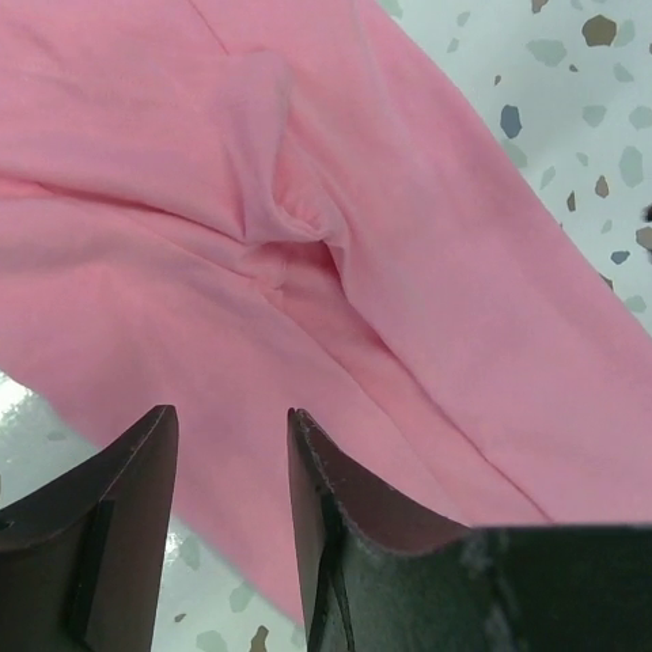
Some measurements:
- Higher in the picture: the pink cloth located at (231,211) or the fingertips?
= the pink cloth located at (231,211)
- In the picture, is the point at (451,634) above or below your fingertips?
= below
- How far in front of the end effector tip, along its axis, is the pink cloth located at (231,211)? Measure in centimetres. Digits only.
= 10.5
